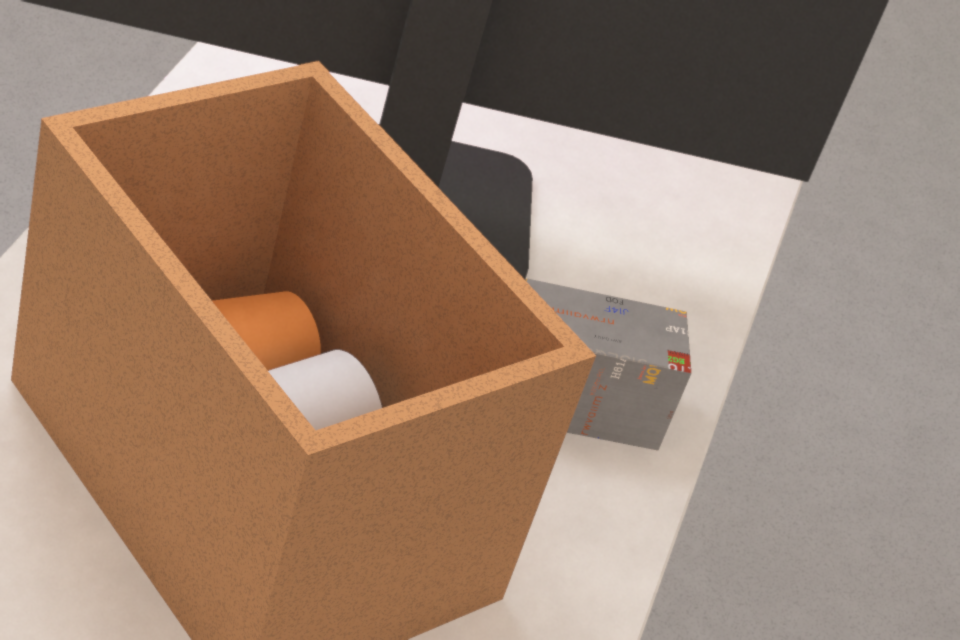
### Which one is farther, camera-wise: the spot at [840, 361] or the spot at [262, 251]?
spot at [840, 361]

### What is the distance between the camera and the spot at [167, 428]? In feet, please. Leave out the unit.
3.7

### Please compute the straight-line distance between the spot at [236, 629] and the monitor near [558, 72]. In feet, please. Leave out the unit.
1.8

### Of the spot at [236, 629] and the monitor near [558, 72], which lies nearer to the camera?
spot at [236, 629]

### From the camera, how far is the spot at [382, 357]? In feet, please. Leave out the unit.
4.2

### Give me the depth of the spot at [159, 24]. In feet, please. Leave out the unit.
4.8

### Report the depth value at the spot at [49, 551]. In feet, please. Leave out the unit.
4.0

